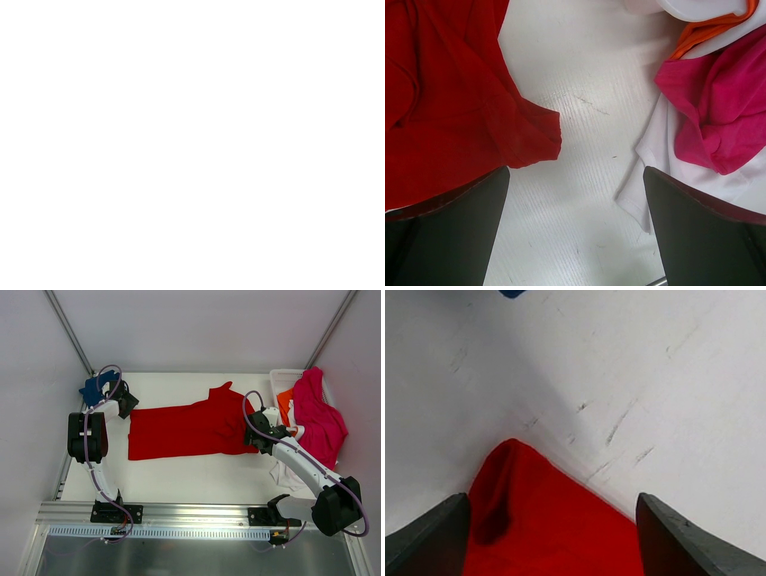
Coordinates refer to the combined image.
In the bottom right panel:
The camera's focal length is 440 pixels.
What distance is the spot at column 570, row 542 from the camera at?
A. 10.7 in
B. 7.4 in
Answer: B. 7.4 in
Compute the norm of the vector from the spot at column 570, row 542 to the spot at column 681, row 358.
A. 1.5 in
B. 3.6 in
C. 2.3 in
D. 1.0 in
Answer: B. 3.6 in
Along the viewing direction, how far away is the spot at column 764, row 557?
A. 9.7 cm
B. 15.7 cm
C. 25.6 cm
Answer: C. 25.6 cm
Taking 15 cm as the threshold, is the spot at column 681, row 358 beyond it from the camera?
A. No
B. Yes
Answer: B. Yes
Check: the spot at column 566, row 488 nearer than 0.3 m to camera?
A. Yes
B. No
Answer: A. Yes
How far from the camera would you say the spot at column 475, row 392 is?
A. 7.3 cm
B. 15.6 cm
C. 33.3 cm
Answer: B. 15.6 cm
